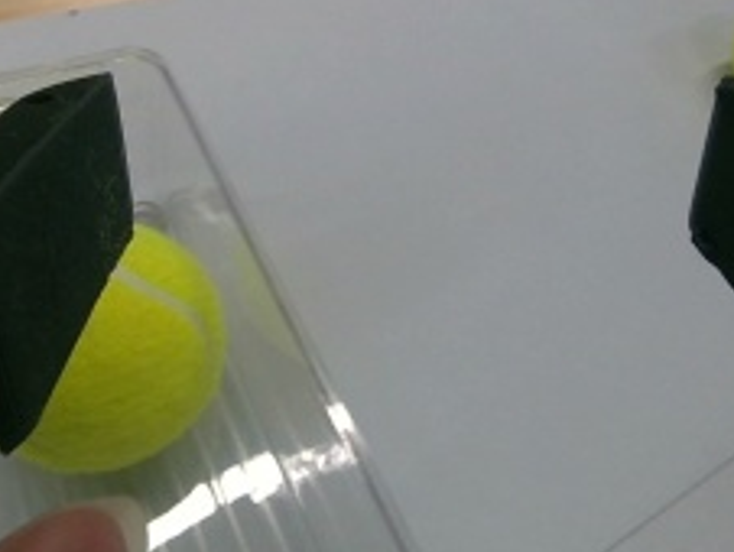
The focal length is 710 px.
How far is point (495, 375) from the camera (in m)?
0.249
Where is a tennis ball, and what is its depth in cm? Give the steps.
Pixel: (134, 391)
Endpoints: (88, 473), (200, 264)
Size in the image = √((200 - 88)² + (473 - 264)²) = 237 px
Real size ≈ 6.0 cm
Depth = focal length × real size / size in the image = 710 × 6.0 / 237 = 18.0 cm
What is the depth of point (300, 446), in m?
0.221
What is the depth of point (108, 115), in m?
0.096
